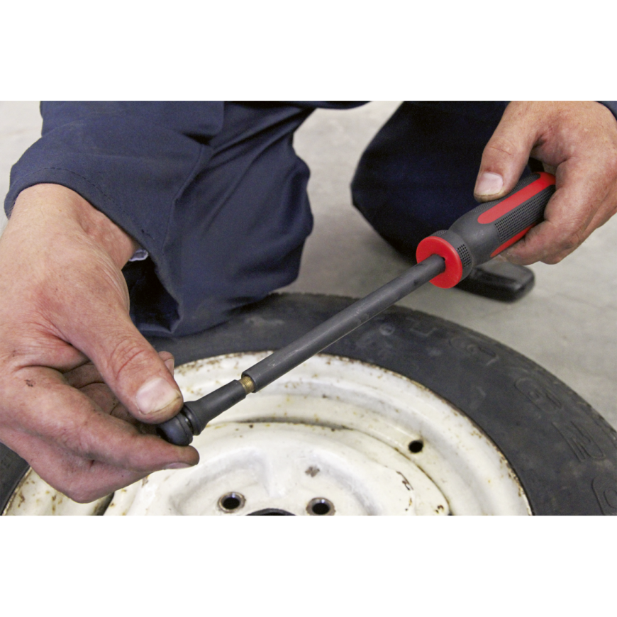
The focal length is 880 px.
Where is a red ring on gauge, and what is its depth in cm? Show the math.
Pixel: (447, 257)
Edges: (426, 237), (456, 284)
Apparent size = sqrt((456 - 426)**2 + (284 - 237)**2) = 56 px
Real size ~ 3.3 cm
Distance = focal length * real size / apparent size = 880 * 3.3 / 56 = 51.9 cm
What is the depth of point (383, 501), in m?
0.54
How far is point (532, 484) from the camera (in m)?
0.52
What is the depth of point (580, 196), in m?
0.55
